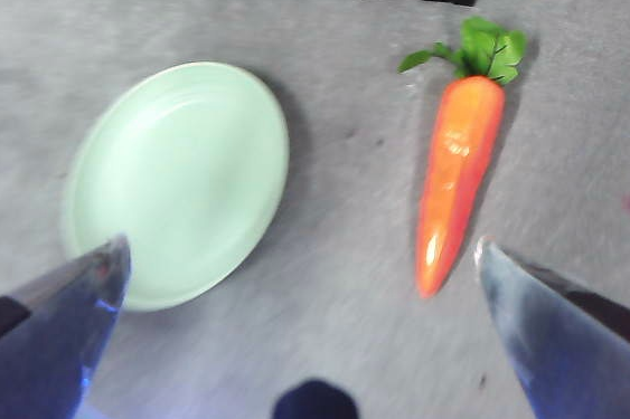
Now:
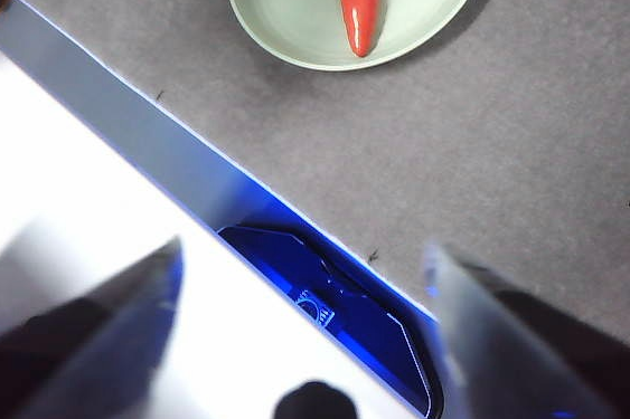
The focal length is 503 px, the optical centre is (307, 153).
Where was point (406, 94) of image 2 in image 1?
[254, 304]
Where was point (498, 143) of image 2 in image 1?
[346, 340]
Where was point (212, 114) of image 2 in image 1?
hidden
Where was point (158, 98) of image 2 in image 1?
hidden
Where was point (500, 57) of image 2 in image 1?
[330, 245]
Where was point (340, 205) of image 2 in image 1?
out of view
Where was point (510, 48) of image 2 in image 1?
[337, 234]
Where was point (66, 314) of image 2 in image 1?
on the gripper
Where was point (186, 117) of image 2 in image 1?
hidden
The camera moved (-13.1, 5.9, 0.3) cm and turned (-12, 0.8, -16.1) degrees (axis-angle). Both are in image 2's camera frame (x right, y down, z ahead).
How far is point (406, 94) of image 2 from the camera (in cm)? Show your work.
Same point in image 1: (254, 304)
Lens distortion: small
With the camera's turn undone = (254, 304) rotated by (12, -0.8, 16.1) degrees = (225, 175)
Parallax in x = 225 - 406 = -181 px
Pixels from centre = 225 - 307 = -82 px
Depth = (focal length * move right - pixels from centre * move ahead) / parallax = (503 * (-13.1) - (-82) * 0.3) / (-181) = (-6589.3 - (-24.6)) / (-181) = -6564.7 / (-181) = 36.3 cm
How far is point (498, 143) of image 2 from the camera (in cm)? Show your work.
Same point in image 1: (346, 340)
Lens distortion: small
With the camera's turn undone = (346, 340) rotated by (12, -0.8, 16.1) degrees = (301, 231)
Parallax in x = 301 - 498 = -197 px
Pixels from centre = 301 - 307 = -6 px
Depth = (focal length * move right - pixels from centre * move ahead) / parallax = (503 * (-13.1) - (-6) * 0.3) / (-197) = (-6589.3 - (-1.8)) / (-197) = -6587.5 / (-197) = 33.4 cm
